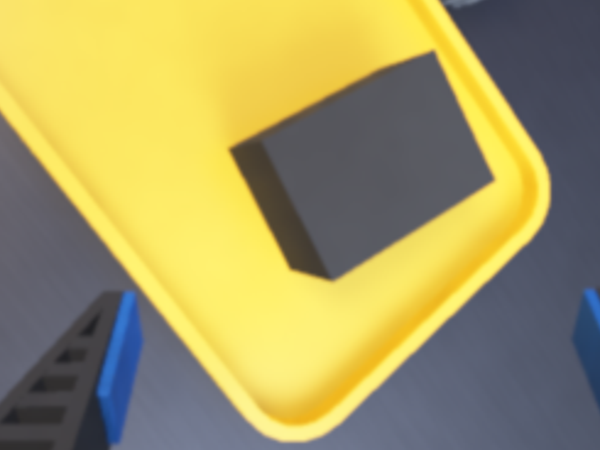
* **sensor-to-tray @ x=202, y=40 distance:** 206 mm.
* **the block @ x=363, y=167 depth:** 189 mm.
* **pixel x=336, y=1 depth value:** 219 mm.
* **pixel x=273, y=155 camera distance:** 181 mm.
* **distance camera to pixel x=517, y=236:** 232 mm.
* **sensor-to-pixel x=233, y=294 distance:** 212 mm.
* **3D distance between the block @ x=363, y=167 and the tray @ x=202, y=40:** 57 mm.
